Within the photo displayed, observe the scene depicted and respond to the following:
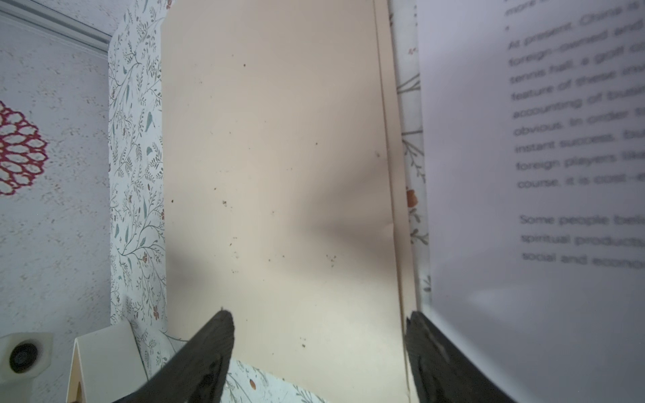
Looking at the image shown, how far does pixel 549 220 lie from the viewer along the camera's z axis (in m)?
0.08

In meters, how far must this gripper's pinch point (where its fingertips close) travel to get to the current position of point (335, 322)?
0.05

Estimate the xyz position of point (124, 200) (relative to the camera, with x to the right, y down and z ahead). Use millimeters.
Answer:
(-341, 8, 393)

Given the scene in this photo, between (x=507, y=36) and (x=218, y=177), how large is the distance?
200 mm

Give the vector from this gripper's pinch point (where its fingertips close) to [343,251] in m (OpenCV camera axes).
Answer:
(0.015, -0.020, 0.037)

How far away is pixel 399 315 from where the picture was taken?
113 mm

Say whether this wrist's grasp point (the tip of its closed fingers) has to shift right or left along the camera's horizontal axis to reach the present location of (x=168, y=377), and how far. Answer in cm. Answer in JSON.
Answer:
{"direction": "left", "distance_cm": 4.0}

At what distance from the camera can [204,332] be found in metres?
0.08

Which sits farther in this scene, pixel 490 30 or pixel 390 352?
pixel 390 352

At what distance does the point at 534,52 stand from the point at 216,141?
0.677 ft

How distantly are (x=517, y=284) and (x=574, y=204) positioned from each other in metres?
0.03

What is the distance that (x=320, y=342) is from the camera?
0.14m

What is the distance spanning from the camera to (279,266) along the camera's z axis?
15.7 cm

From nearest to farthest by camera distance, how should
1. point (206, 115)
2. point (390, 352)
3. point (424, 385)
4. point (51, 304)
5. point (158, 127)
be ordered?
point (424, 385) < point (390, 352) < point (206, 115) < point (158, 127) < point (51, 304)

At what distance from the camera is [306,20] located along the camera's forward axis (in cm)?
14.5

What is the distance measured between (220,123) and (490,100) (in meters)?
0.19

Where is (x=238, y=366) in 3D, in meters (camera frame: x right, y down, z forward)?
(-0.069, 0.136, 0.192)

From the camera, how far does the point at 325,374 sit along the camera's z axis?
0.457 feet

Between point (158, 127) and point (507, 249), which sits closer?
point (507, 249)

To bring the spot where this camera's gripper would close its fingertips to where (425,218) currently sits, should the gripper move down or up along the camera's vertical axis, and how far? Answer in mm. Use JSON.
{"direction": "up", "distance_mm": 41}

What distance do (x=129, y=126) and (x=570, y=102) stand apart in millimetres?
508

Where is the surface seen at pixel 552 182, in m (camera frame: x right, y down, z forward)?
(0.084, -0.004, 0.081)

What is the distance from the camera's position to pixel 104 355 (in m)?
0.32

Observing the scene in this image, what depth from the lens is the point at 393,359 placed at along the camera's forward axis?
0.376ft

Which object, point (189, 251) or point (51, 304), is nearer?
point (189, 251)

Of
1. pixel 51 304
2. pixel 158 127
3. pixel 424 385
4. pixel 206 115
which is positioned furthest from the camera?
pixel 51 304

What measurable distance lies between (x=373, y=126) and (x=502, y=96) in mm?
54
